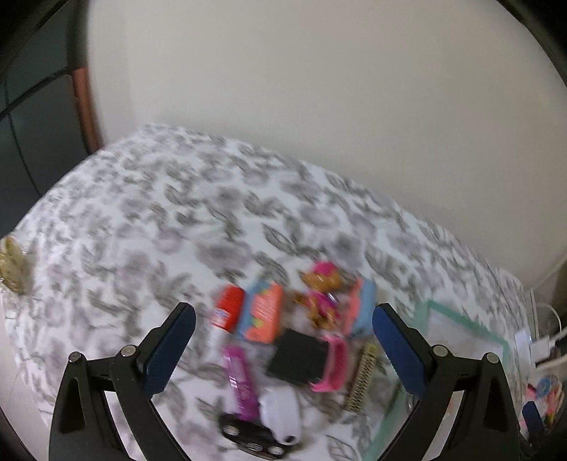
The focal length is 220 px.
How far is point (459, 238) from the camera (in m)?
0.381
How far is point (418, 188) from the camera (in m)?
0.377
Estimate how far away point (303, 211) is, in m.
0.348
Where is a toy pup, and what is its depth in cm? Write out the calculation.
Location: (325, 279)
Edge pixels: (315, 327), (321, 261)
Apparent size = sqrt((321 - 315)^2 + (327 - 261)^2) = 66 px
True size ≈ 7.6 cm
Distance from the camera = focal length * true size / apparent size = 220 * 7.6 / 66 = 25.3 cm
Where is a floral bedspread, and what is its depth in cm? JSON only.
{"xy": [170, 215], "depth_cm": 31.1}
